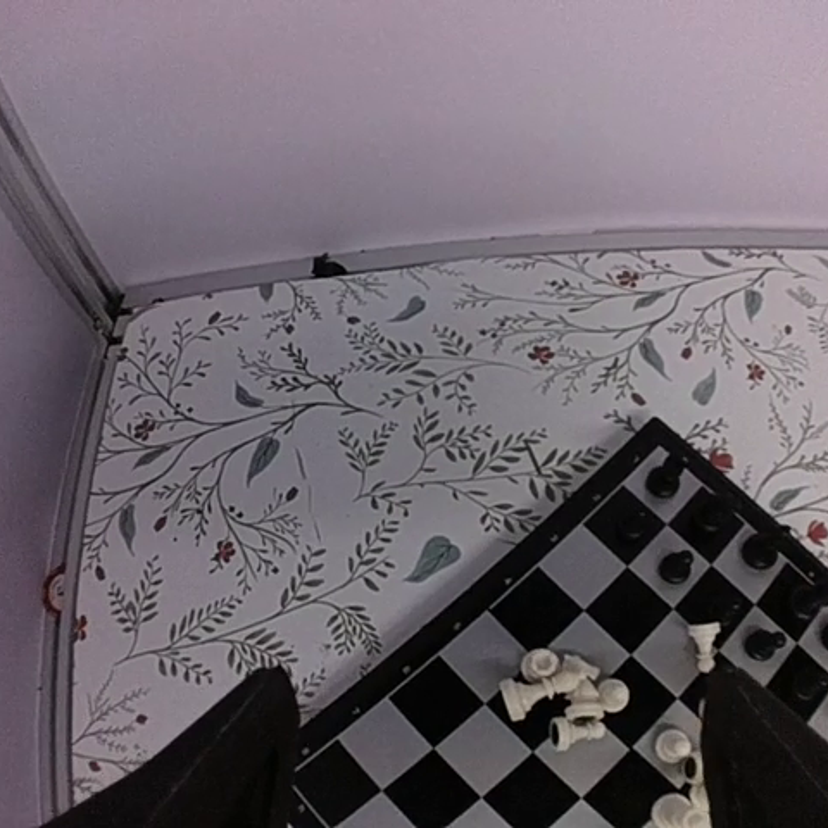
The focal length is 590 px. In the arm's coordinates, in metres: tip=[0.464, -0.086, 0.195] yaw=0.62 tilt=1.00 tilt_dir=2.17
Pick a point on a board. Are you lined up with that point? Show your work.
Board: at (504, 673)
Spot straight below the gripper: (488, 722)
Gap right in the image ≈ 0.008 m
Gap up in the image ≈ 0.023 m
Image right, in the arm's axes = (cos(yaw), sin(yaw)) = (cos(0.62), sin(0.62)) = (0.814, 0.581)
Image up, in the arm's axes = (-sin(yaw), cos(yaw)) = (-0.581, 0.814)
Move = gap right * image right + gap up * image up = 0.008 * (0.814, 0.581) + 0.023 * (-0.581, 0.814) = (-0.007, 0.023) m
New position = tip + move = (0.464, -0.086) + (-0.007, 0.023) = (0.457, -0.063) m
Length of the move = sqrt((-0.007)^2 + 0.023^2) = 0.024 m
Lined up (within 0.02 m)? 0.024 >= 0.02, so no
